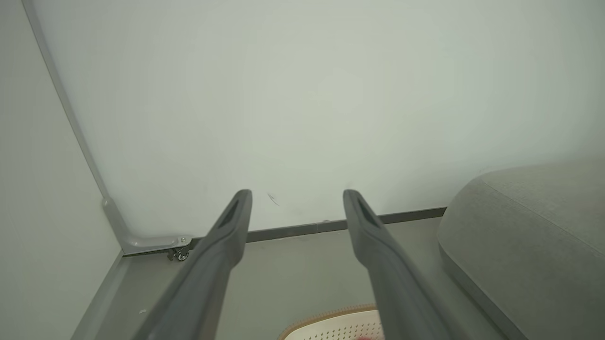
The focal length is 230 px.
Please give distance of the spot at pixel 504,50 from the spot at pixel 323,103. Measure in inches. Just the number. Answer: 23.8
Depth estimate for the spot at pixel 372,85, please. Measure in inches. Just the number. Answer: 27.0
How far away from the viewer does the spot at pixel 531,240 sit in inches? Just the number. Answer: 17.4
